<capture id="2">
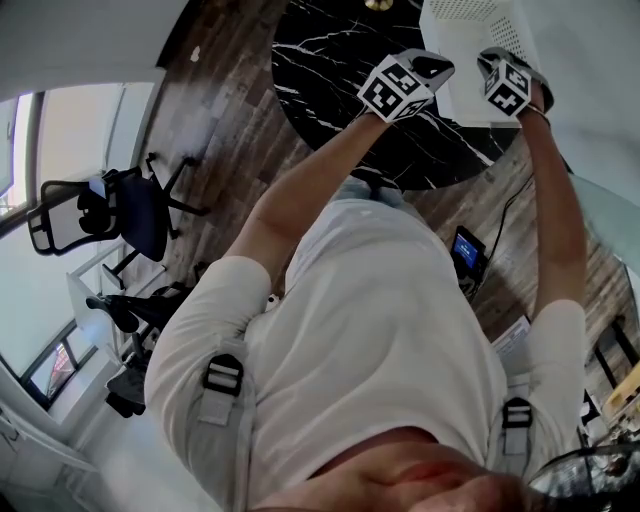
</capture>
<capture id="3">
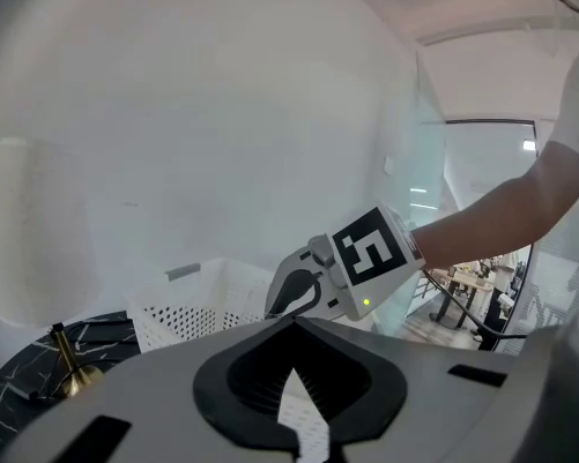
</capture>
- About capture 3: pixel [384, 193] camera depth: 878 millimeters
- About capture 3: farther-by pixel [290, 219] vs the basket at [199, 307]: 283 millimeters
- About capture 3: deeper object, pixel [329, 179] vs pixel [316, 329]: pixel [329, 179]
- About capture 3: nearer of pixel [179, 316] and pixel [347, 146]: pixel [179, 316]
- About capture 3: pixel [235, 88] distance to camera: 420 millimeters
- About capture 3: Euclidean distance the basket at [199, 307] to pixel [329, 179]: 616 millimeters
